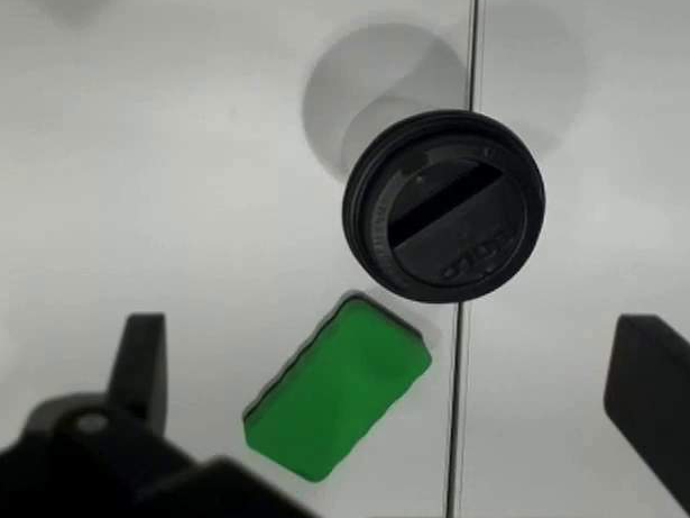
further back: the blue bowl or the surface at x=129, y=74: not in frame
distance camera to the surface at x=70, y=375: 42.5 cm
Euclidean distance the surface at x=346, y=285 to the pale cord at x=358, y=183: not visible
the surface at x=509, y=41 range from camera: 40.6 cm
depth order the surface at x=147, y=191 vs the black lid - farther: the surface at x=147, y=191
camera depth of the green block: 44.3 cm
